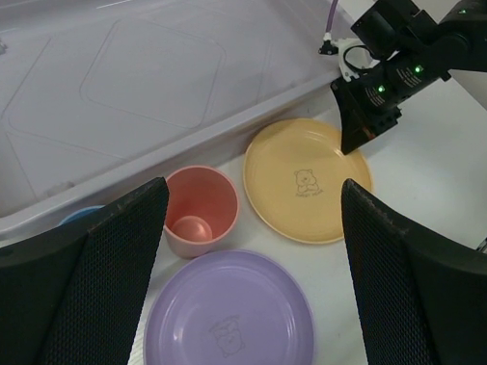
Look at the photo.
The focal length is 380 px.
Prompt: Fingertips: closer than 20 cm to the orange-yellow plate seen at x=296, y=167? True or false?
Response: false

